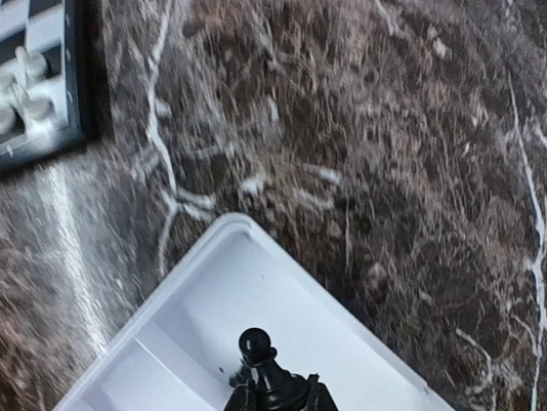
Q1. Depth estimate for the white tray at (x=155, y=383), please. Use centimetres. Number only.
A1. 18.3

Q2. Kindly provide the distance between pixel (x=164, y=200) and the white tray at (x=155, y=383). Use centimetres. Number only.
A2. 11.1

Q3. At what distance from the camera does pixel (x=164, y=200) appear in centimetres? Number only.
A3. 19.9

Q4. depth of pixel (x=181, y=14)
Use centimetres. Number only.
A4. 21.1

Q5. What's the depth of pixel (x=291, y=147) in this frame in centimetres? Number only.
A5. 20.4

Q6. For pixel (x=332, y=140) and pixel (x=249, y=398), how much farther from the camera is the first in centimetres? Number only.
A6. 12.7

